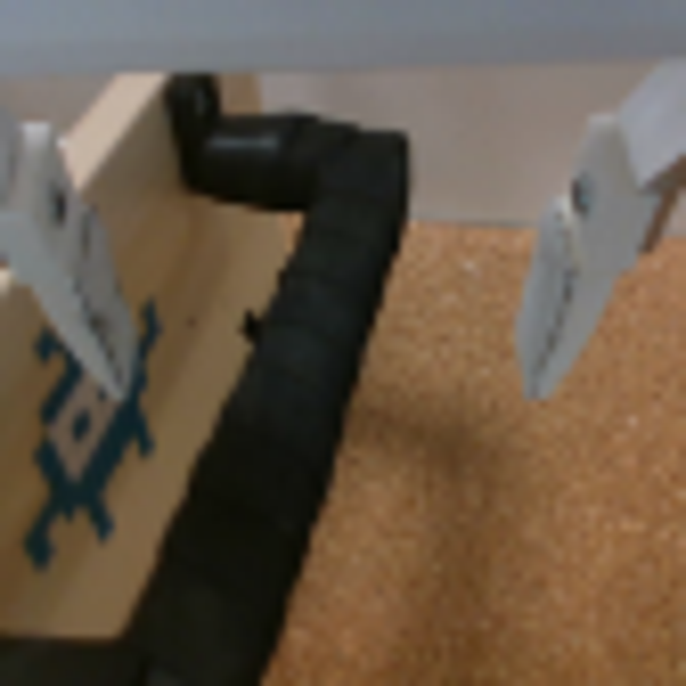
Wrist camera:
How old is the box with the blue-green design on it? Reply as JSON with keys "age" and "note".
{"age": null, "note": "can't tell from a photo"}
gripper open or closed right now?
It's open, with the two fingers well apart.
Estimate how far from the lens the spot at (x=298, y=306) is.
0.218 m
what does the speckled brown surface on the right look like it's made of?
cork, by the look of it
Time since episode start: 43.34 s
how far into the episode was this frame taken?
It was taken 43.34 s after the episode started.
